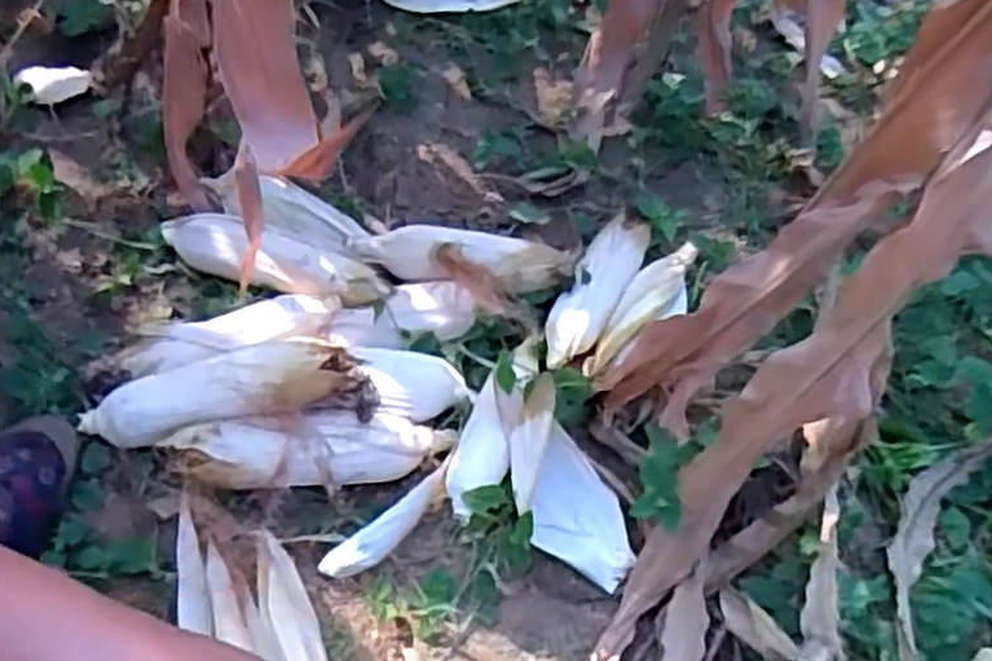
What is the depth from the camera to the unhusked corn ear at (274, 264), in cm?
93.2
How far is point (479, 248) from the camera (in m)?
0.912
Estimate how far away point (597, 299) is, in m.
0.914
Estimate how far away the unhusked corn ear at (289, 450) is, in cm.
79.7
